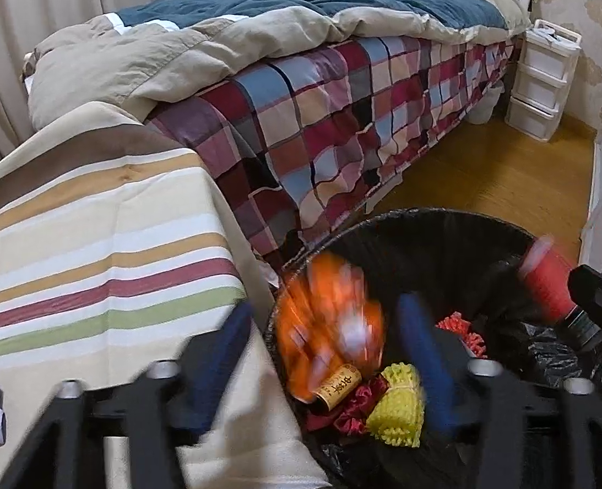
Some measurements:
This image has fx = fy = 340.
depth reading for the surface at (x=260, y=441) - 112 mm.
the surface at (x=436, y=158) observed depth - 1240 mm.
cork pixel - (x=341, y=384)
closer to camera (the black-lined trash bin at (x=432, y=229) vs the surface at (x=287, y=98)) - The black-lined trash bin at (x=432, y=229).
